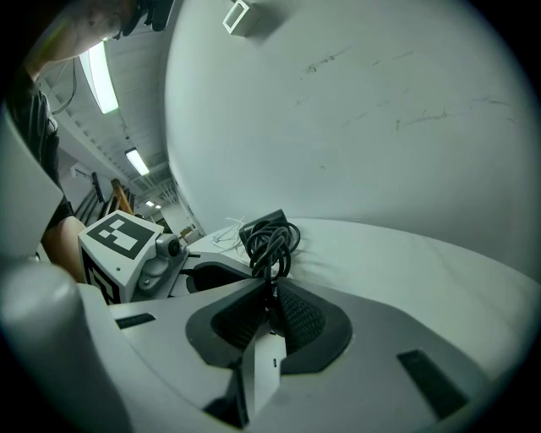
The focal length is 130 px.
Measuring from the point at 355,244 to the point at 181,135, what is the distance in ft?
4.29

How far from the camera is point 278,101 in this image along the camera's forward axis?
23.0 cm

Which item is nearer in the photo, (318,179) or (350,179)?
(350,179)

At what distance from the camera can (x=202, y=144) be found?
0.61 metres

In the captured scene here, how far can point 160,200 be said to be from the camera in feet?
11.49

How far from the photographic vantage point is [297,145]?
26.5 cm

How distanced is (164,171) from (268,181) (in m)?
4.09

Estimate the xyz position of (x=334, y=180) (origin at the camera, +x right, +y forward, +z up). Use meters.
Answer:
(0.132, 0.247, 0.073)

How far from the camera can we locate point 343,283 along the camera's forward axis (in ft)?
0.49

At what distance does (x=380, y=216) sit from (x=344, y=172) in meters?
0.11

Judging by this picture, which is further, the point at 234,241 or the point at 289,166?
the point at 234,241

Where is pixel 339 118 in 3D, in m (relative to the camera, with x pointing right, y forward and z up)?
(0.120, 0.177, 0.170)

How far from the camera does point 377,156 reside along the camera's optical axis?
16.6cm

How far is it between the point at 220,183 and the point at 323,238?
0.63 metres

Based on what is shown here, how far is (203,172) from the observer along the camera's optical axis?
0.83 m

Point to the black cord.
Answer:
(268,241)

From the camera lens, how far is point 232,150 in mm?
443

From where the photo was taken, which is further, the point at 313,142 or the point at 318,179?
the point at 318,179
